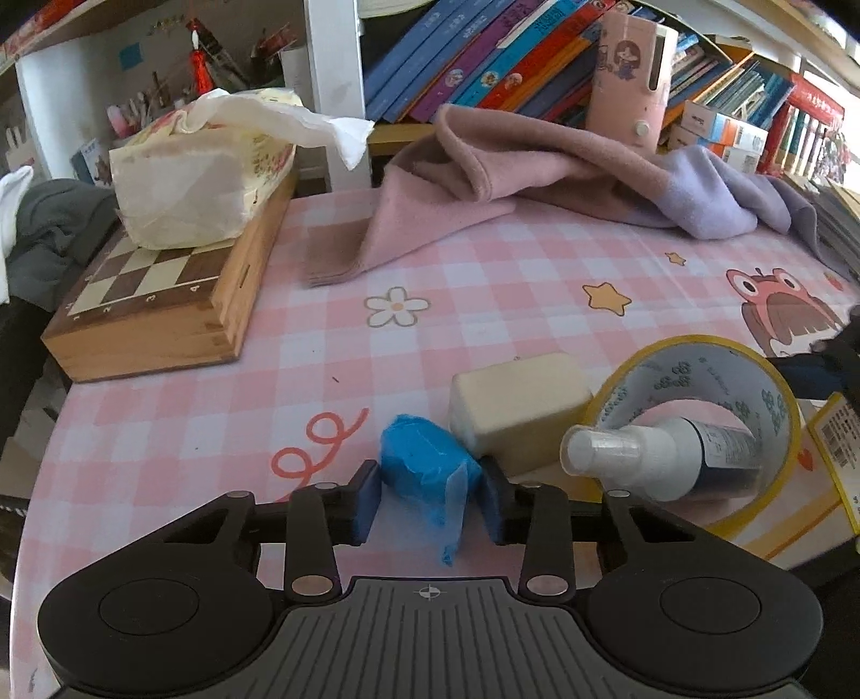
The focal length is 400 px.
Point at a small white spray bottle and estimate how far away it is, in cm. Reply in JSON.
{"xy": [673, 459], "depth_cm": 11.8}
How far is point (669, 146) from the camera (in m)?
0.393
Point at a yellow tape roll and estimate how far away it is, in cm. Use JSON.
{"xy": [700, 367], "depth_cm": 14.1}
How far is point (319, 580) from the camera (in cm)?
6.1
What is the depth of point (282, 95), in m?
0.221
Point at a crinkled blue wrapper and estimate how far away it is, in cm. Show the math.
Pixel: (428, 469)
Edge pixels: (411, 499), (471, 456)
Apparent span = √((471 - 411)² + (499 - 456)²) = 74 px
Real span ≈ 2.6 cm
Depth = focal length · real span / apparent span = 400 · 2.6 / 74 = 14.1 cm
